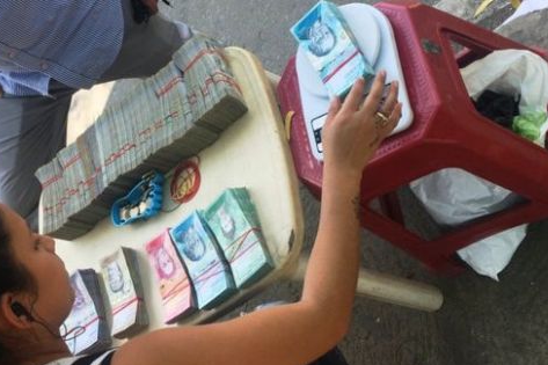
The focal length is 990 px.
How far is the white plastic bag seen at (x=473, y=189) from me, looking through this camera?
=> Around 1.74 m.
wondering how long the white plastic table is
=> Around 0.69 m.
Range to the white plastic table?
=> Around 1.59 m.
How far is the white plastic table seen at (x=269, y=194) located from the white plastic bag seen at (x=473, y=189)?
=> Around 0.40 m.
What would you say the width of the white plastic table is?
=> Around 0.43 m.
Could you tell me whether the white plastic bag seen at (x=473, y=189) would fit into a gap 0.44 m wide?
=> Yep.
